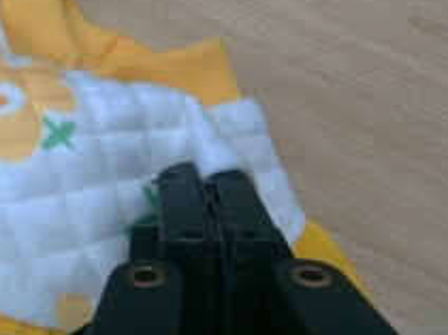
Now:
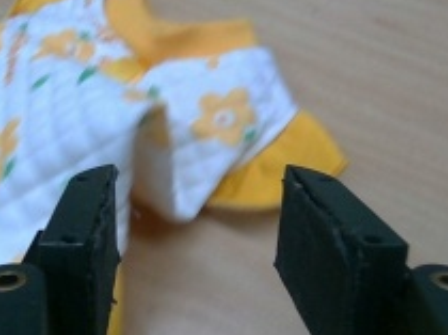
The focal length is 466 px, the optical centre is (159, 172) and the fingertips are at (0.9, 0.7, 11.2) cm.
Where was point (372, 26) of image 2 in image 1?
[407, 31]
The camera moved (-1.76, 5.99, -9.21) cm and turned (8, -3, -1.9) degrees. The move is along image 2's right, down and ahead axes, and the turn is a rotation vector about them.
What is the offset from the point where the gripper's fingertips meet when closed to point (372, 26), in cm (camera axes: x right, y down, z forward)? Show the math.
Same point in image 1: (407, 31)
Lens distortion: small
Without the rotation = (407, 31) rotated by (-8, 3, 1.9) degrees = (434, 105)
Parallax in y = 105 − 26 = 79 px
Pixels from centre = 105 − 172 = -67 px
Depth = (focal length × move down − pixels from centre × move ahead) / parallax = (466 × 5.99 − (-67) × (-9.21)) / 79 = (2791.34 − 617.07) / 79 = 2174.27 / 79 = 27.5 cm
Right of the camera ≈ 12.7 cm
Down from the camera ≈ -8.7 cm
Offset = (right, down, depth) − fingertips = (12.7, -8.7, 27.5) − (0.9, 0.7, 11.2) = (11.8, -9.4, 16.3) cm
Between the fingers? no
